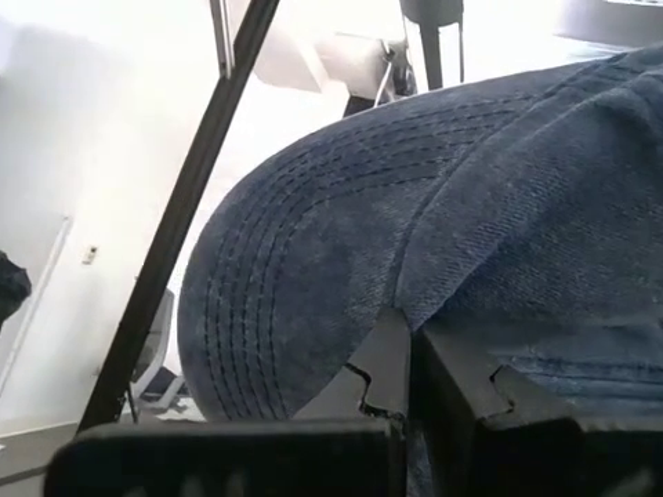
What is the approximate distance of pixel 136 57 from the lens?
3.16 meters

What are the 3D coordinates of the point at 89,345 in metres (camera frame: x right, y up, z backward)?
(-1.596, -0.645, -3.103)

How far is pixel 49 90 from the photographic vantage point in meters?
2.96

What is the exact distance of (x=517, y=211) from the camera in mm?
100

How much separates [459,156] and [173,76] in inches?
140.24

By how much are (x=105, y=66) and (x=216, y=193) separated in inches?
43.11

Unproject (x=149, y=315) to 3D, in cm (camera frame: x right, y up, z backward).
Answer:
(-27.1, -10.1, -69.8)

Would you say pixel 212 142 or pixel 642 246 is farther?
pixel 212 142

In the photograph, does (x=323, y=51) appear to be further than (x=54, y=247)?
Yes

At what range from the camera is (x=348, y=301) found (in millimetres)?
115

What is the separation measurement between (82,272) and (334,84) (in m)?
2.46

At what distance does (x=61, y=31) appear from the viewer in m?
3.01

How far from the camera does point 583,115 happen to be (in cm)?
10.0

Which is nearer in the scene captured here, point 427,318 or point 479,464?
point 479,464

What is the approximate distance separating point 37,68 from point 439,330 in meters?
3.61

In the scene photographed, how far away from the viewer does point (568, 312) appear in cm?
10.1

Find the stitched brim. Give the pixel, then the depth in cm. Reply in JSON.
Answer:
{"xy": [268, 290], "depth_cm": 12.2}

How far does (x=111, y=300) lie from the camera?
314.9cm
